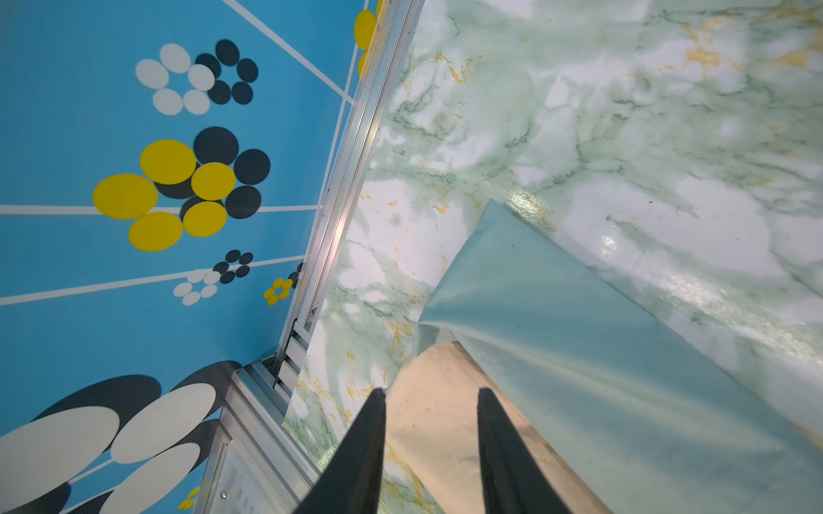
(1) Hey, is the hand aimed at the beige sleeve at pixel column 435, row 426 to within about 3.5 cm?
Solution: no
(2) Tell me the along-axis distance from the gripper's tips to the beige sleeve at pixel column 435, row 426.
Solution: 4 cm
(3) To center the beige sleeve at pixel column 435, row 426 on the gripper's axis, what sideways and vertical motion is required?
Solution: 1 cm to the right and 8 cm down
